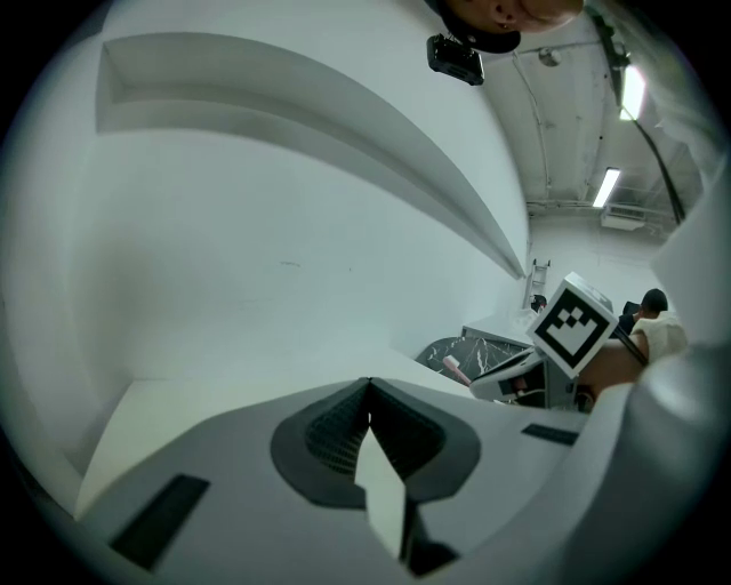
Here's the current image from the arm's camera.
<question>distance camera the spot at pixel (x=466, y=321)
Report lengths in inches.</question>
<answer>The spot at pixel (x=466, y=321) sits about 47.2 inches away.</answer>
<question>Does the gap between the lens and the spot at pixel (x=418, y=223) exceed 60 inches?</question>
<answer>no</answer>
<question>Who's farther from the camera here, the spot at pixel (x=259, y=346) or the spot at pixel (x=462, y=168)?</question>
<answer>It would be the spot at pixel (x=462, y=168).</answer>
